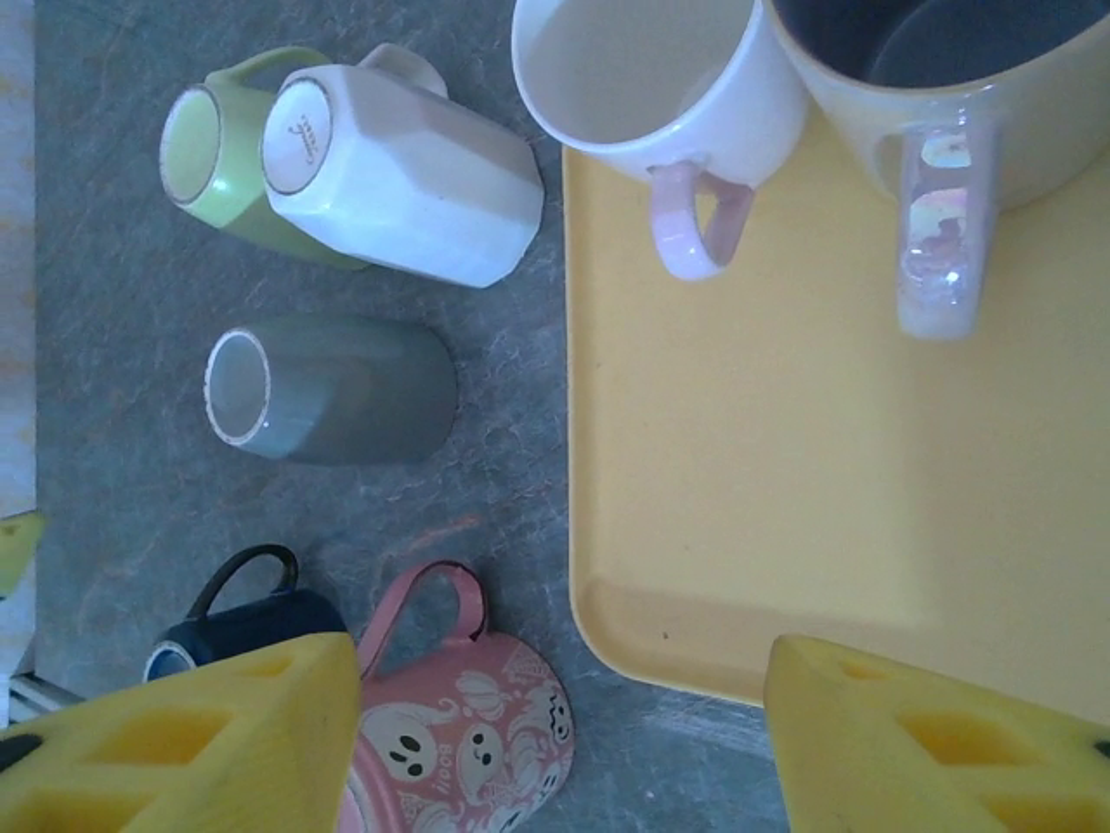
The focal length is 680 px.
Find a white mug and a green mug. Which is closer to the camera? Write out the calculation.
White mug: pixel (399, 177), depth ≈ 26.5 cm
Green mug: pixel (210, 163), depth ≈ 31.2 cm
Comparison: 26.5 < 31.2
Closer: white mug
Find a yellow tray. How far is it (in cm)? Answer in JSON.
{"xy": [791, 467], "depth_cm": 26.6}
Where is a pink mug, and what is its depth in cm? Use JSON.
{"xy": [463, 747], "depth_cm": 26.7}
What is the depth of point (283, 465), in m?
0.446
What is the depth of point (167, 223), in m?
0.531
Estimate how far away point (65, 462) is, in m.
0.631
